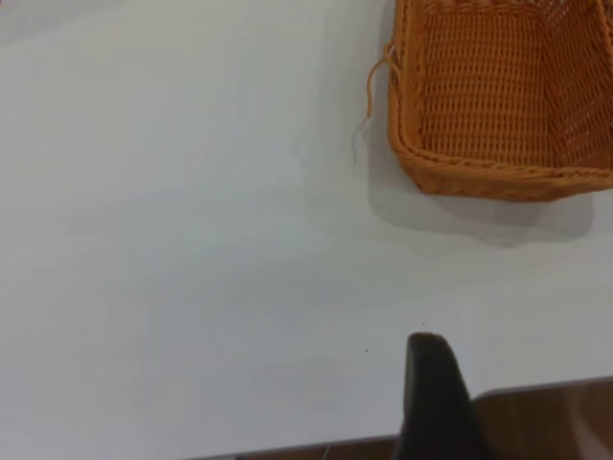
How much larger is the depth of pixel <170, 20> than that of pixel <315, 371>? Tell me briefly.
It's 17.6 cm deeper.
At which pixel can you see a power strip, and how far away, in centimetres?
There isn't a power strip in this view.
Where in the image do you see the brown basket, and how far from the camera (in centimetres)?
<498, 95>, 60.4 cm
